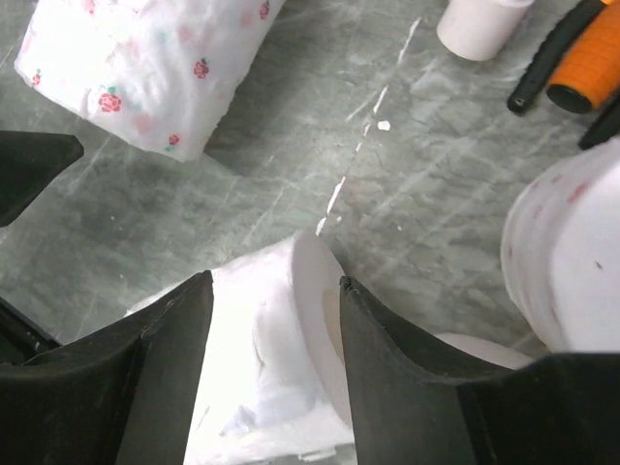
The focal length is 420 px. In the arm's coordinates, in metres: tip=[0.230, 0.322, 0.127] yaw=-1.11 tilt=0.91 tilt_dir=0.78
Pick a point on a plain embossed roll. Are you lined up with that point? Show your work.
Plain embossed roll: pixel (480, 21)
Where the gripper would land if lowered vertically: (311, 271)
Offset right in the image ≈ 0.070 m
Offset up in the image ≈ 0.117 m
Image right, in the arm's axes = (cos(yaw), sin(yaw)) = (cos(-1.11), sin(-1.11)) = (0.445, -0.896)
Image up, in the arm's axes = (-sin(yaw), cos(yaw)) = (0.896, 0.445)
Move = offset right * image right + offset up * image up = 0.070 * (0.445, -0.896) + 0.117 * (0.896, 0.445) = (0.136, -0.011) m
Target = tip + move = (0.230, 0.322) + (0.136, -0.011) = (0.366, 0.311) m
Length of the move = sqrt(0.136^2 + (-0.011)^2) = 0.136 m
Lined up (within 0.02 m)? 0.136 >= 0.02, so no
